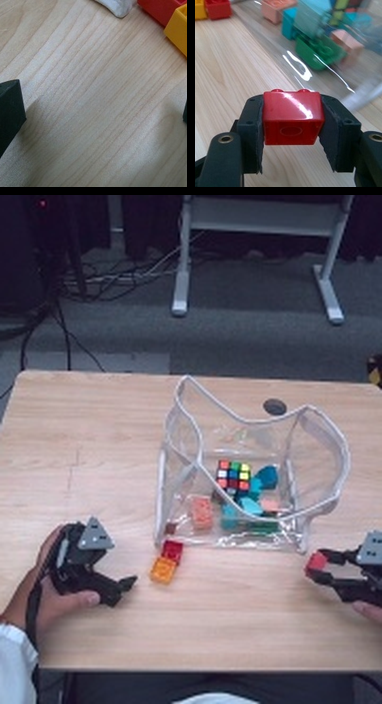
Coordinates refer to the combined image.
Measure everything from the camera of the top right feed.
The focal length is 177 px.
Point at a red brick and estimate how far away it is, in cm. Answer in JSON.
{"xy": [291, 118], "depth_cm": 8.4}
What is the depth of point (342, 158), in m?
0.075
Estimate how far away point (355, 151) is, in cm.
7.3
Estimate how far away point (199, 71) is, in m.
0.190
